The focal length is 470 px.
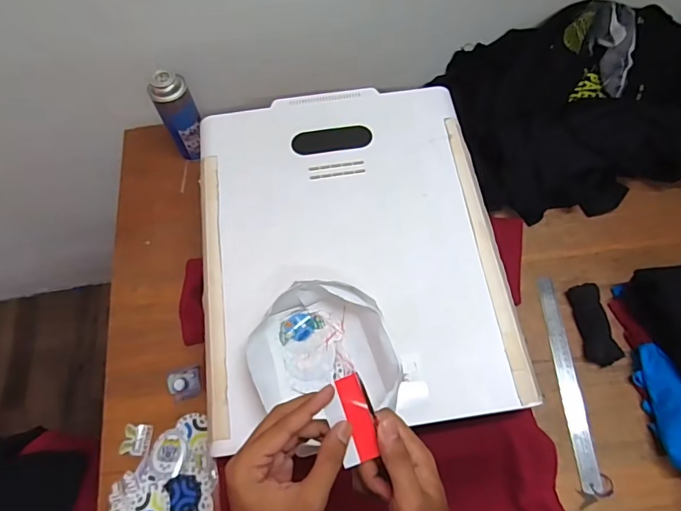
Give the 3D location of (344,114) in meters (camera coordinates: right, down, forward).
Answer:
(0.006, -0.220, 0.731)

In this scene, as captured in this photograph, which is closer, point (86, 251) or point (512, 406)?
point (512, 406)

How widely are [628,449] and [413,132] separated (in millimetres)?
564

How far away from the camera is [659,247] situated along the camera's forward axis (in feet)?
2.645

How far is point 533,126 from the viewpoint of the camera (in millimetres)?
779

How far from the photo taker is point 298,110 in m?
0.739

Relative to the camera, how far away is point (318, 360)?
0.573 m

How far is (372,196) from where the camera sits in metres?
0.668

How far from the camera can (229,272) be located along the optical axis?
62.9 cm

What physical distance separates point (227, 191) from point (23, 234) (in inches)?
49.99

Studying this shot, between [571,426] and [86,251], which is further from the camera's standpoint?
[86,251]

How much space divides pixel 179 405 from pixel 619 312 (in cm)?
70.7

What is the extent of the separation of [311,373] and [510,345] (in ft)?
0.818

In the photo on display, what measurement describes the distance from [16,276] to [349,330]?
1557 mm

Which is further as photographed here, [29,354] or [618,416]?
[29,354]

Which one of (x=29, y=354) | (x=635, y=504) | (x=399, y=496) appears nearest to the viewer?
(x=399, y=496)

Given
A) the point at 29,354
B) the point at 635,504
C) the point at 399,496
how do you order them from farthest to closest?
the point at 29,354 → the point at 635,504 → the point at 399,496

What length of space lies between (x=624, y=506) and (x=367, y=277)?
486mm

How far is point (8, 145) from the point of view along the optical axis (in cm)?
143.2

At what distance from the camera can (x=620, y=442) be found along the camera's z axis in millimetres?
681

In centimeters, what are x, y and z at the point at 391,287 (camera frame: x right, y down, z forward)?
(6.6, 4.2, 60.7)

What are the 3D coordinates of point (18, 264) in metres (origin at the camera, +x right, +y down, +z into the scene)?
(-1.117, 0.031, 1.634)

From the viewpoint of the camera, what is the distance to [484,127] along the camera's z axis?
0.859 m
